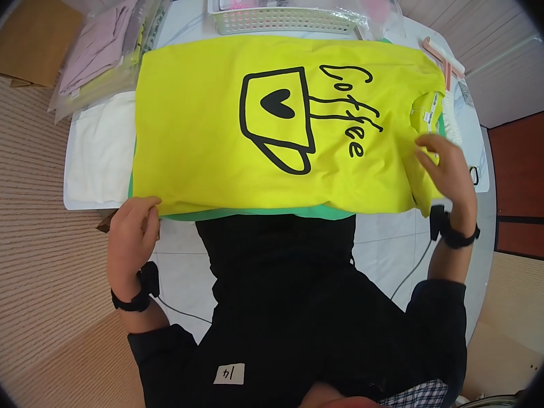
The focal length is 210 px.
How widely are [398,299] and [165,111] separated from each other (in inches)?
24.56

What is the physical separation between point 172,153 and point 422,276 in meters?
0.533

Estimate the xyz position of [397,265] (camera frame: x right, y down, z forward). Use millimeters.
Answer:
(801, 395, 1128)

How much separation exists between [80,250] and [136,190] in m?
0.762

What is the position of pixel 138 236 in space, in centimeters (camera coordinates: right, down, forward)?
(-17.2, 4.3, 22.9)

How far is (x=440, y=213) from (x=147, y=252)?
0.470m

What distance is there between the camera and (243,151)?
1.075 feet

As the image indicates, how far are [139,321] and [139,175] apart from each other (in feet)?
0.821

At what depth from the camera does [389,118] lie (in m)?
0.338

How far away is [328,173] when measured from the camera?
319 millimetres

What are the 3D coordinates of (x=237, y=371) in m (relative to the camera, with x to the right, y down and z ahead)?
(-0.036, 0.188, 0.177)

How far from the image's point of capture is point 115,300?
22.2cm

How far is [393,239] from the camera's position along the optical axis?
1113 mm

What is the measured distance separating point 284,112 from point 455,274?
41.8cm

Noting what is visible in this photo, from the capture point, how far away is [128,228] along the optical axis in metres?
0.219

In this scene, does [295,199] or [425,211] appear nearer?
[295,199]

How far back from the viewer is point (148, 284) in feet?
0.945

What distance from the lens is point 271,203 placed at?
0.310 metres

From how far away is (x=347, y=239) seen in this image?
526 millimetres
